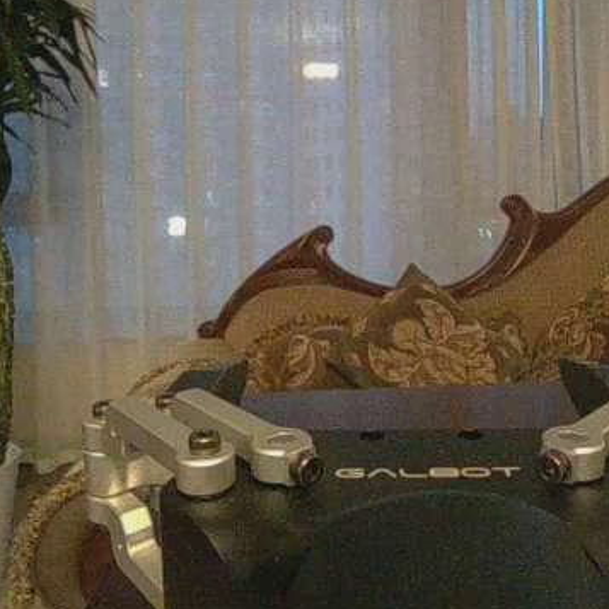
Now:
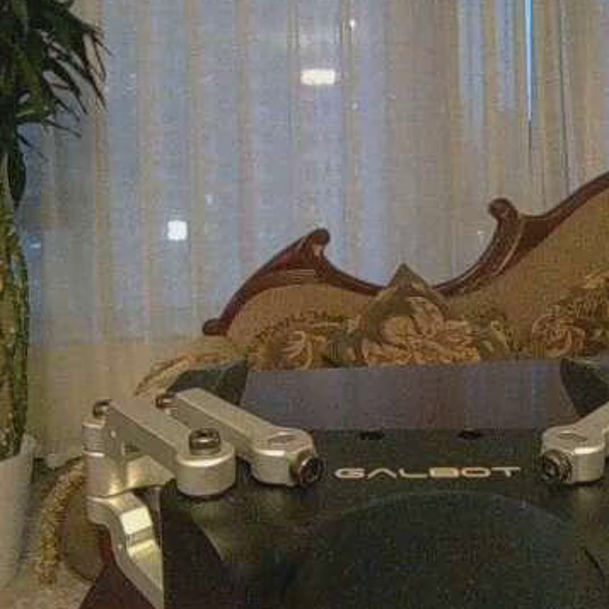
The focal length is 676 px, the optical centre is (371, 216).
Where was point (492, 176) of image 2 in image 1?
[503, 173]
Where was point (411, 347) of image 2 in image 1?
[421, 353]
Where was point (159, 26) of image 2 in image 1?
[155, 14]
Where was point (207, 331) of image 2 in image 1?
[203, 334]
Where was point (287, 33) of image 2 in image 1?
[288, 24]
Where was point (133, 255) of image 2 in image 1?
[127, 253]
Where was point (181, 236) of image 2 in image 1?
[179, 233]
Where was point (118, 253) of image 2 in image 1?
[111, 251]
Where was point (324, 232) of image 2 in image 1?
[327, 230]
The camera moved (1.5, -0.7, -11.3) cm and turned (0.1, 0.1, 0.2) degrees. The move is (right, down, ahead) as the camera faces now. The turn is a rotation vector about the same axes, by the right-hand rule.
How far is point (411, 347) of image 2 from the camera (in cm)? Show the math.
In image 1: (421, 353)
Lens distortion: small
Corrected for the turn = (421, 353) rotated by (-0.1, -0.1, -0.2) degrees = (420, 354)
Parallax in x = 420 - 411 = 9 px, too small to triangulate
Depth ~ 164.9 cm
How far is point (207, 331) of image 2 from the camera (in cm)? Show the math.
In image 1: (203, 334)
Lens distortion: small
Corrected for the turn = (203, 334) rotated by (-0.1, -0.1, -0.2) degrees = (202, 336)
Parallax in x = 202 - 207 = -5 px, too small to triangulate
Depth ~ 196.7 cm
